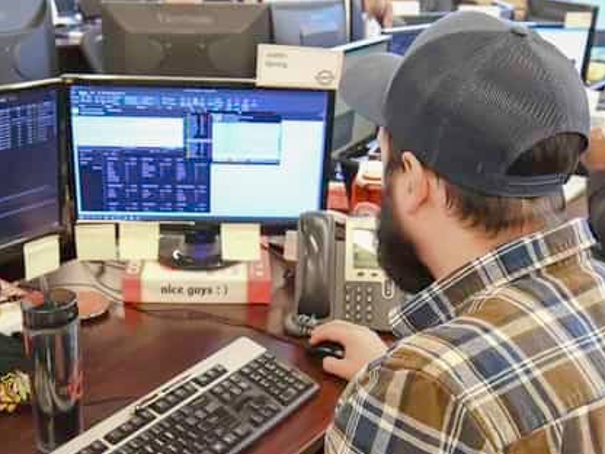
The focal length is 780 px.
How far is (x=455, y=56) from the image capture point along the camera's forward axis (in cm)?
89

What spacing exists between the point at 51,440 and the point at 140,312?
481 mm

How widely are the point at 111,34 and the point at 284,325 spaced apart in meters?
1.00

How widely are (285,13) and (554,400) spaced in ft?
5.99

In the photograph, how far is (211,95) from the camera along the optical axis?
1581 millimetres

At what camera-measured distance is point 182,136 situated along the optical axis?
1604 millimetres

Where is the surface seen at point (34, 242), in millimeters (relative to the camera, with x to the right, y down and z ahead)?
(-542, 31, 1551)

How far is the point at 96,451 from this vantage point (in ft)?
3.51

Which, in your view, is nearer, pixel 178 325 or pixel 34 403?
pixel 34 403

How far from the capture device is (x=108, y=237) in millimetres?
1653

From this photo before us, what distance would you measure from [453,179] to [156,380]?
67cm

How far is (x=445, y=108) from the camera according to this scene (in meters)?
0.87

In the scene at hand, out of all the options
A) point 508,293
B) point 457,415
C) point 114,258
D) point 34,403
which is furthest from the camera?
point 114,258

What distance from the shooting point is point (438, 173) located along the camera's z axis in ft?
2.93

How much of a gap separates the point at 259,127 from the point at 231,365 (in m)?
0.55

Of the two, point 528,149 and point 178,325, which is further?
point 178,325

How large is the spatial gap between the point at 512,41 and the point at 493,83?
0.23 feet

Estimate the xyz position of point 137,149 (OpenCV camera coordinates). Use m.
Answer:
(-0.34, -0.16, 1.59)

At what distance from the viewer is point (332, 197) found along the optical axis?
2.18m

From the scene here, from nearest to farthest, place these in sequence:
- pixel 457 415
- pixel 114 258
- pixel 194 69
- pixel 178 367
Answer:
pixel 457 415 < pixel 178 367 < pixel 114 258 < pixel 194 69

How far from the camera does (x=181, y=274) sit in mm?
1607

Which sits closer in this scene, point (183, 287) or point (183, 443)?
point (183, 443)

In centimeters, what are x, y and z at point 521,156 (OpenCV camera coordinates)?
(23, -8, 86)
